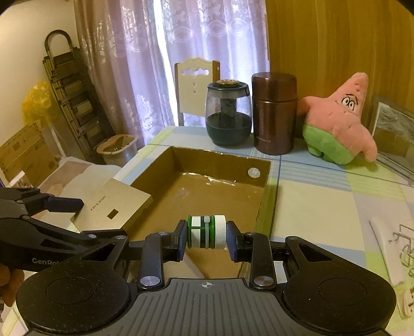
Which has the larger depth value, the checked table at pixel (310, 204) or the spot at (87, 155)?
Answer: the spot at (87, 155)
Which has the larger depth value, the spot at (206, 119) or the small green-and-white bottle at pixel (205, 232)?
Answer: the spot at (206, 119)
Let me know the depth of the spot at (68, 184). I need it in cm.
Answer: 94 centimetres
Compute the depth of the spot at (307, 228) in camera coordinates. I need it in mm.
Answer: 285 millimetres
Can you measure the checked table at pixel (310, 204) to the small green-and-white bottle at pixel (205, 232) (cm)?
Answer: 27 centimetres
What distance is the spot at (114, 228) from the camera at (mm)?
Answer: 179 millimetres
